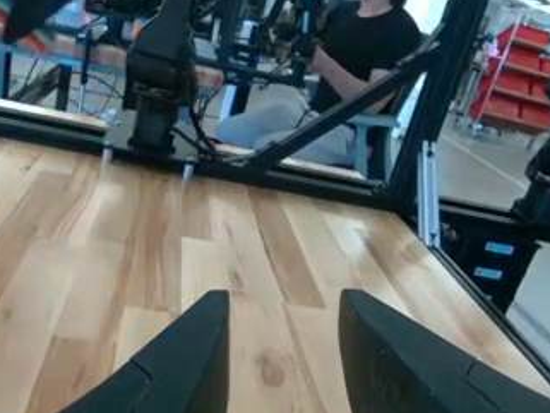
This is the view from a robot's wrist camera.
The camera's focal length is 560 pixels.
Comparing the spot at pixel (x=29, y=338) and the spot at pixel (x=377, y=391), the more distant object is the spot at pixel (x=29, y=338).
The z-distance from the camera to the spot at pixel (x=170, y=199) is 64.8 cm.
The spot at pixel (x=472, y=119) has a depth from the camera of 456.8 cm.
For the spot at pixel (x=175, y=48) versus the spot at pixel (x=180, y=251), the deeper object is the spot at pixel (x=175, y=48).
